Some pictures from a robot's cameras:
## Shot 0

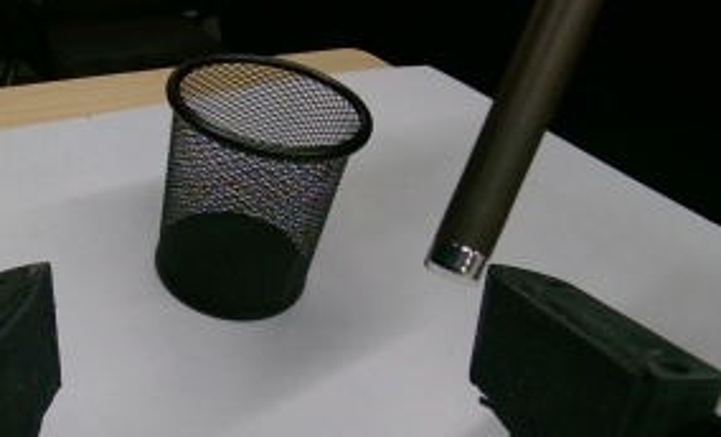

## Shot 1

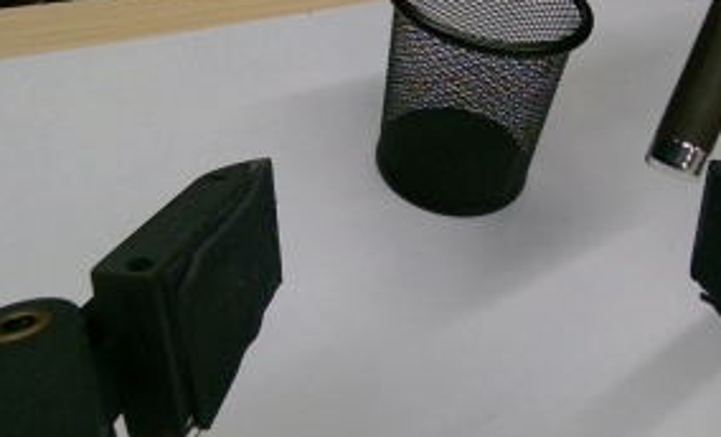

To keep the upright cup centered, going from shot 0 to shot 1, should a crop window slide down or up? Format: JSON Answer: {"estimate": "up"}
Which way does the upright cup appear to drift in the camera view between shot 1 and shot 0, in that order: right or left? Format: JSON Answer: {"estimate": "left"}
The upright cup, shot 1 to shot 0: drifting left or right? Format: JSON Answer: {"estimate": "left"}
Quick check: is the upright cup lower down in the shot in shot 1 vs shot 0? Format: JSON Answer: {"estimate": "no"}
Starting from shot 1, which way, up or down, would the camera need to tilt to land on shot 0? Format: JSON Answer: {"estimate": "up"}
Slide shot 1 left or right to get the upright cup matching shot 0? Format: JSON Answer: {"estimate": "left"}
